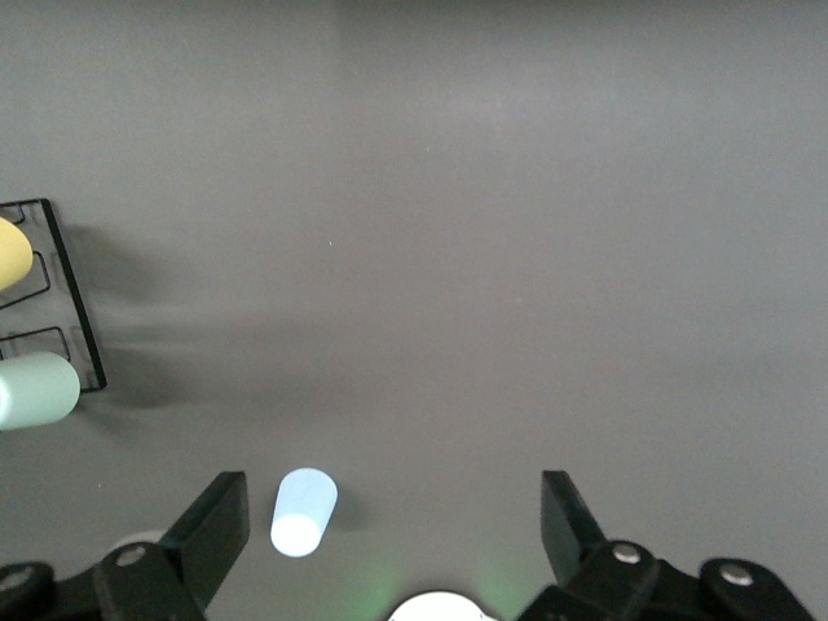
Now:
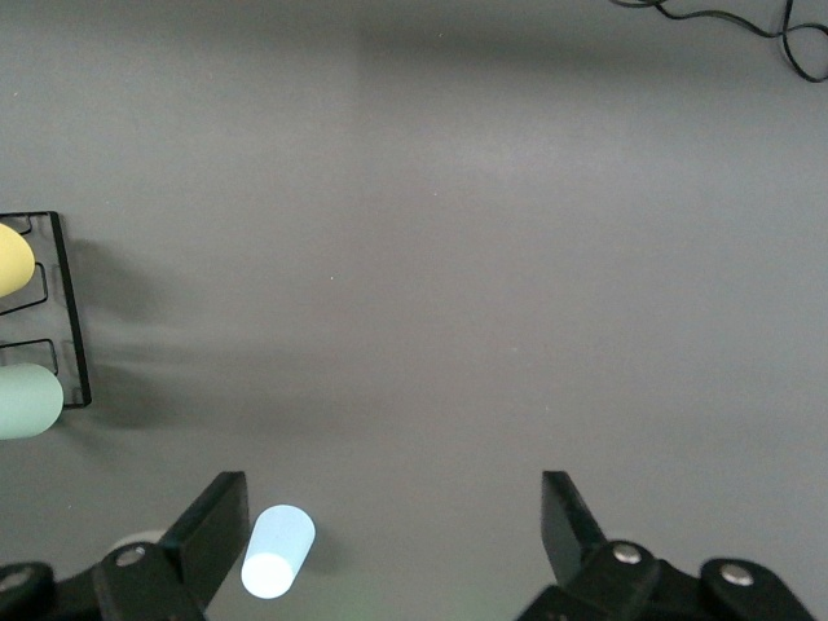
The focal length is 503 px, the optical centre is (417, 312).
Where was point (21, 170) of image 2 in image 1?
[5, 158]
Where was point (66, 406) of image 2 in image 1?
[83, 391]
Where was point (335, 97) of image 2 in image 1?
[317, 55]
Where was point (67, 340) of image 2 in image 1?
[76, 327]
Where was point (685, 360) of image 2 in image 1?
[688, 297]
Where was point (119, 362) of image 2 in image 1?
[129, 344]
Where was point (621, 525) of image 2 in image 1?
[633, 462]
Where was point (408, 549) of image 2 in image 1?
[428, 500]
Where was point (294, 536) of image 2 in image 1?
[317, 496]
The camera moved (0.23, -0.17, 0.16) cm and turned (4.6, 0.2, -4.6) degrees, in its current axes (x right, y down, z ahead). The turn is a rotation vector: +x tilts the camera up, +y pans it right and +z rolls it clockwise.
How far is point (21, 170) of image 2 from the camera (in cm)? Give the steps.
Same point in image 1: (5, 158)
Lens distortion: small
With the camera's turn undone = (5, 158) rotated by (-4.6, -0.2, 4.6) degrees = (24, 169)
Shift in x = 24 − 21 = 3 px, too small to triangulate
Depth by eye ≈ 54.0 cm
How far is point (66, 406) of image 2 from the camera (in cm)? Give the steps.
Same point in image 1: (83, 391)
Lens distortion: small
With the camera's turn undone = (83, 391) rotated by (-4.6, -0.2, 4.6) degrees = (69, 405)
Shift in x = 69 − 66 = 3 px, too small to triangulate
Depth by eye ≈ 59.0 cm
